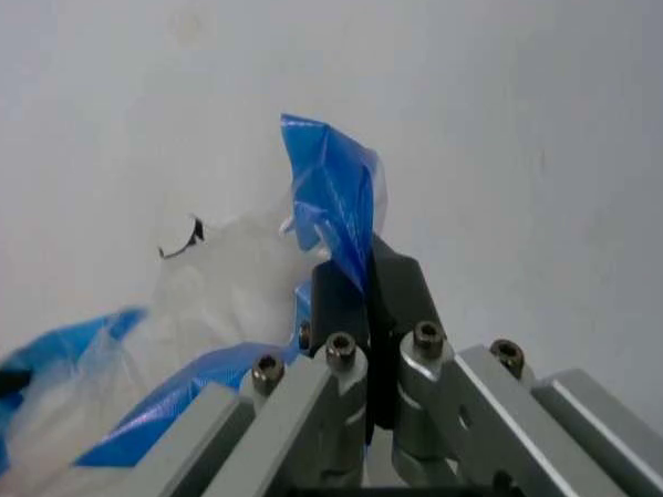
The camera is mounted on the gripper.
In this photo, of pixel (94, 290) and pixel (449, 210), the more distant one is pixel (94, 290).
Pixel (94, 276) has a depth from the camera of 619 millimetres.
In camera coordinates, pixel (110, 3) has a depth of 555 millimetres.
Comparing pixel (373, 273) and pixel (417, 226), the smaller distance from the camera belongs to pixel (373, 273).
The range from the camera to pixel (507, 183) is 418 millimetres.
